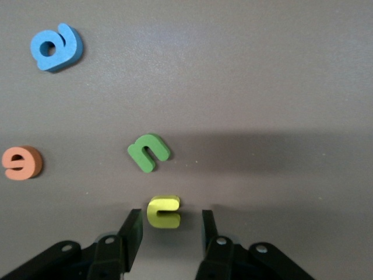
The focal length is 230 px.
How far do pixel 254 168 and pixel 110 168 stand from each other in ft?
0.35

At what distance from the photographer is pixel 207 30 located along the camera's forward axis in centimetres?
15.4

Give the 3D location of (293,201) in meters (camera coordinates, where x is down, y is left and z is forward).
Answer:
(0.045, -0.079, 0.168)

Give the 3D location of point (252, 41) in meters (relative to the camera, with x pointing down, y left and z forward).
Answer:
(-0.068, -0.044, 0.154)

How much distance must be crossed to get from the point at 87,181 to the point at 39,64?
0.297ft

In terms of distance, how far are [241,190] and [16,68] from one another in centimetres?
19.0

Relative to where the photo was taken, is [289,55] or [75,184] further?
[75,184]

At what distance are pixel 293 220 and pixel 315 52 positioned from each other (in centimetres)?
12.3

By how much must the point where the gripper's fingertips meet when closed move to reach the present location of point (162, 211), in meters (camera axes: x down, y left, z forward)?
(-0.006, 0.008, 0.009)

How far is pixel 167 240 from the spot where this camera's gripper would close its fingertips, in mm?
25

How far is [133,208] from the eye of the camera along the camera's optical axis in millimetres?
176

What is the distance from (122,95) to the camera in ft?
0.54

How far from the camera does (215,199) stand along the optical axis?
171 millimetres

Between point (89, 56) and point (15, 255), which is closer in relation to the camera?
point (89, 56)

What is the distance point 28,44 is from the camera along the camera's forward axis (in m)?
0.16

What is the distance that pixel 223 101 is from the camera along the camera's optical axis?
160mm

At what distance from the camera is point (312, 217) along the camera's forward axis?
0.555 feet

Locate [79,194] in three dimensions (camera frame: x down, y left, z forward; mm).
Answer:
(42, 85, 176)

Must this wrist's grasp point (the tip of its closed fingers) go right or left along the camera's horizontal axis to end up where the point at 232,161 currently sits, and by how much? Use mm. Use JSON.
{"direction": "right", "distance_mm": 43}

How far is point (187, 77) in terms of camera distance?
15.9 centimetres

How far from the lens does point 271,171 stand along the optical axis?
166 mm

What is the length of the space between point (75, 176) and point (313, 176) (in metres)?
0.18

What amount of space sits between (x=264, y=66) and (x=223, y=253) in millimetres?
121

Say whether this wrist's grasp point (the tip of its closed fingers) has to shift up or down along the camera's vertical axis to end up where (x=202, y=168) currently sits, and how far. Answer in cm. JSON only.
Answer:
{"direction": "up", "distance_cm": 3.9}
